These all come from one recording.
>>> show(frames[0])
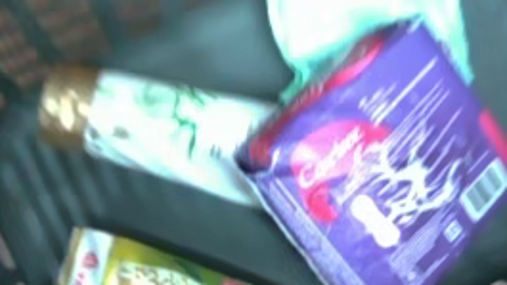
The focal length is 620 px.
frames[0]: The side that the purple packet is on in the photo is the right.
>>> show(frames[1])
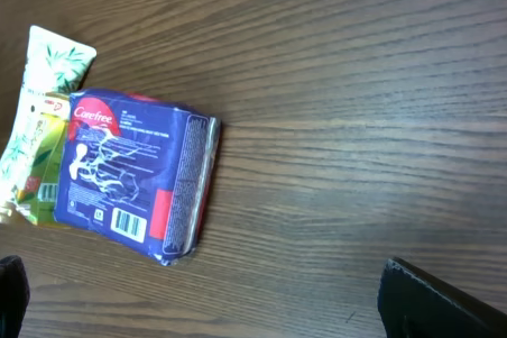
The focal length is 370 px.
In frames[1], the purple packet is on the left.
